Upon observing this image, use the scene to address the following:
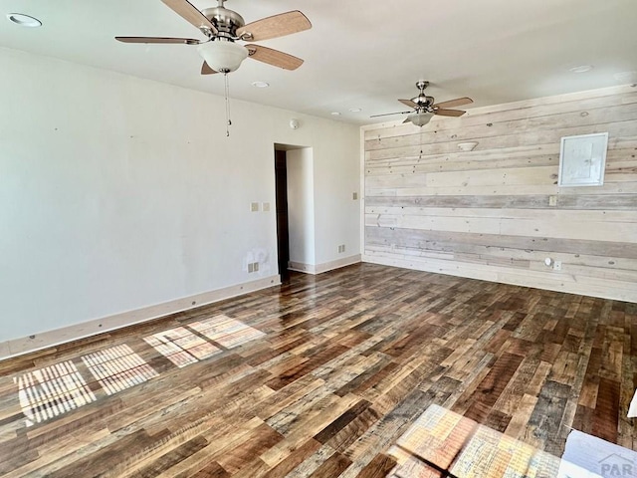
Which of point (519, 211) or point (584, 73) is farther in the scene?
point (519, 211)

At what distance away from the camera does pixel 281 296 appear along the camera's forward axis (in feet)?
15.2

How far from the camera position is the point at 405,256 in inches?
242

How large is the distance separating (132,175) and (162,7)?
74.4 inches

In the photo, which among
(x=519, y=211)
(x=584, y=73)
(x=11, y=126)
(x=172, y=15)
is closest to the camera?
(x=172, y=15)

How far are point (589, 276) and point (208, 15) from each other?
16.7 ft

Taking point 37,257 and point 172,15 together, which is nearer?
point 172,15

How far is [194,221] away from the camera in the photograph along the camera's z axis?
416 cm

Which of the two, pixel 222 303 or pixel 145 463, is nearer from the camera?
pixel 145 463

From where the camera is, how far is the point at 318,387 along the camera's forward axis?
8.09 feet

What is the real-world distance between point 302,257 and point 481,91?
141 inches

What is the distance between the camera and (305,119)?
5.39 m

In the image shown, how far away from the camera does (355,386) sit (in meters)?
2.47

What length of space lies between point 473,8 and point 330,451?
2.85 m

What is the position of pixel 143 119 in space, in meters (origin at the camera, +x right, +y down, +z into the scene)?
(-1.84, -1.26, 3.66)

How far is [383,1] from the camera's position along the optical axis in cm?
216

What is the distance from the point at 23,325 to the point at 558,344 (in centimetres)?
478

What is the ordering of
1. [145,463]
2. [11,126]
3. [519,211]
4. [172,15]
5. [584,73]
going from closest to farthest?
[145,463] → [172,15] → [11,126] → [584,73] → [519,211]

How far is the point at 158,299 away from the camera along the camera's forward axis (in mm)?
3928

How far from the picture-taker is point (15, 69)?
114 inches

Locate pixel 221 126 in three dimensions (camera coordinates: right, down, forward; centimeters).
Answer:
(-121, -140, 433)

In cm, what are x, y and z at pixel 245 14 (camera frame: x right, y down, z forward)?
(-50, -152, 235)

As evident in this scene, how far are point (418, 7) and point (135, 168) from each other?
119 inches
